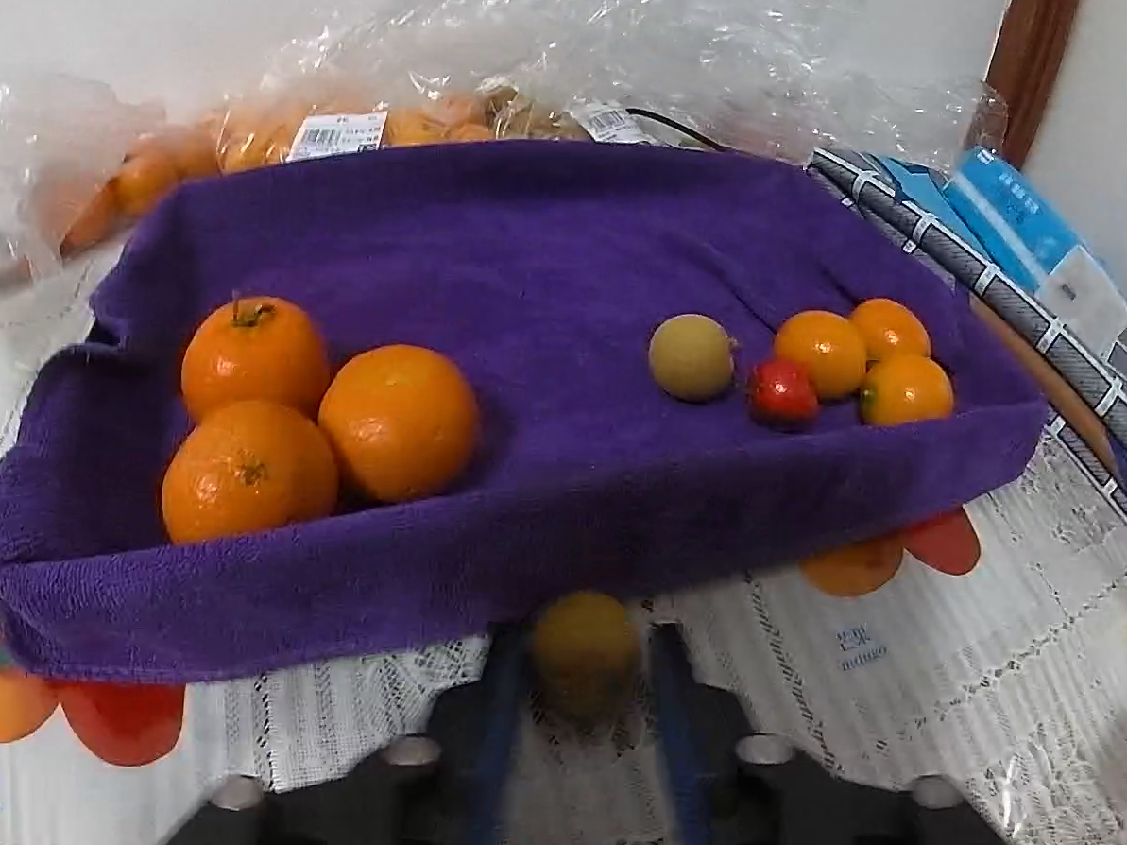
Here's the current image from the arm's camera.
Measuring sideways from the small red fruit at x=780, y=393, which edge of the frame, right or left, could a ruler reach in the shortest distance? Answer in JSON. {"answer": "right"}
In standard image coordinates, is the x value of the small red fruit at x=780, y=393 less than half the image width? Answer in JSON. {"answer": "no"}
